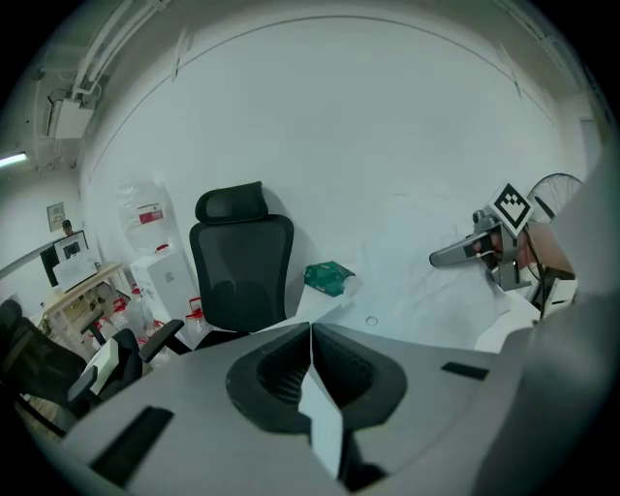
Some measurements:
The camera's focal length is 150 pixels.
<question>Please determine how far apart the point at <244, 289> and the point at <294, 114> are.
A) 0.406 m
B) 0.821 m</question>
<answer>B</answer>
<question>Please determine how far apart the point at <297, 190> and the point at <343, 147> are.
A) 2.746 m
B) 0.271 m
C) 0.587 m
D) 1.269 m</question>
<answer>B</answer>
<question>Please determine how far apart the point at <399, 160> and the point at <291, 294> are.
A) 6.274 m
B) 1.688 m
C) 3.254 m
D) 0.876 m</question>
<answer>D</answer>
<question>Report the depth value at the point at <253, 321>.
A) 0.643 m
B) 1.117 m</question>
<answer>A</answer>
